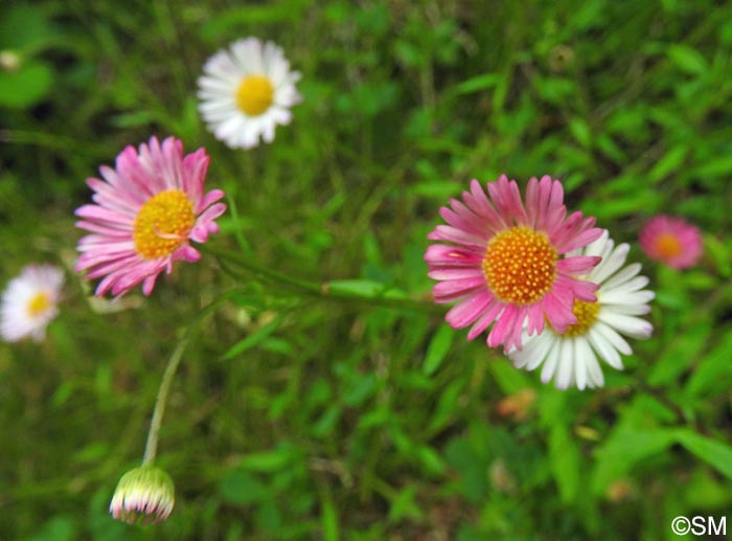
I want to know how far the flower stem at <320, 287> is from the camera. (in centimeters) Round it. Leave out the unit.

13

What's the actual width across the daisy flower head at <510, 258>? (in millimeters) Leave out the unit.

19

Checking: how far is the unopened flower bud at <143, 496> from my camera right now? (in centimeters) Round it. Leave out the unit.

12

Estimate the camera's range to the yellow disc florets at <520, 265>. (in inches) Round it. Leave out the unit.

5

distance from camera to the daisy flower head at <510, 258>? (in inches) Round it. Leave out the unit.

5

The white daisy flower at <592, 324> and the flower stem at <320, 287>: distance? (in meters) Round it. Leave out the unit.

0.03

